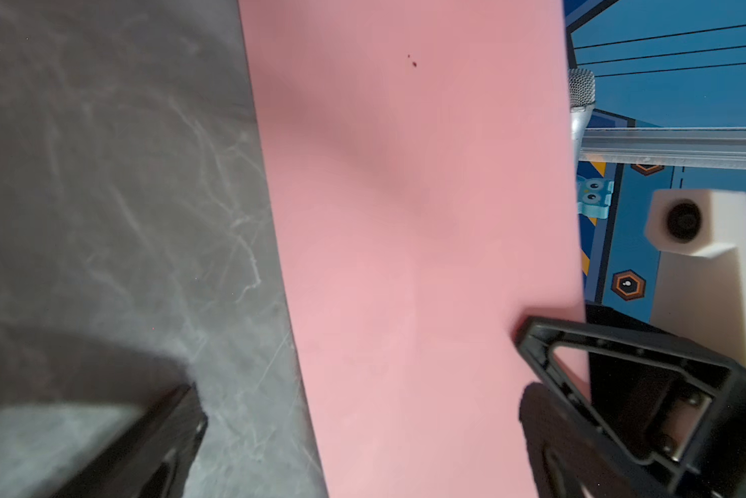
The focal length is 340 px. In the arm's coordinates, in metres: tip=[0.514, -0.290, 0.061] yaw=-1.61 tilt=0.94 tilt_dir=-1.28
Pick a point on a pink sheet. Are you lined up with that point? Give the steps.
Pink sheet: at (404, 25)
Where the gripper would land if lowered vertically: (272, 349)
Error right in the image ≈ 0.054 m
Error up in the image ≈ 0.107 m
Image right, in the arm's axes = (cos(yaw), sin(yaw)) = (cos(-1.61), sin(-1.61)) = (-0.039, -0.999)
Image up, in the arm's axes = (-sin(yaw), cos(yaw)) = (0.999, -0.039)
Move = error right × image right + error up × image up = 0.054 × (-0.039, -0.999) + 0.107 × (0.999, -0.039) = (0.105, -0.058) m
Target = tip + move = (0.514, -0.290) + (0.105, -0.058) = (0.619, -0.348) m
Length of the move = √(0.105² + (-0.058)²) = 0.120 m
Lined up (within 0.02 m)? 0.120 ≥ 0.02, so no
